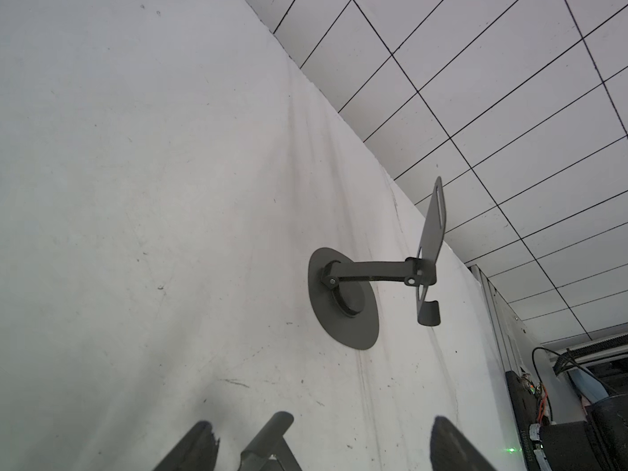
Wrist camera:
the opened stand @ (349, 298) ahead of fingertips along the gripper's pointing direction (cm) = 14
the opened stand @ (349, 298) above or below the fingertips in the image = above
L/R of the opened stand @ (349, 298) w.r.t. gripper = right
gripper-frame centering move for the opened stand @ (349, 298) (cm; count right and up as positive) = (3, -5)
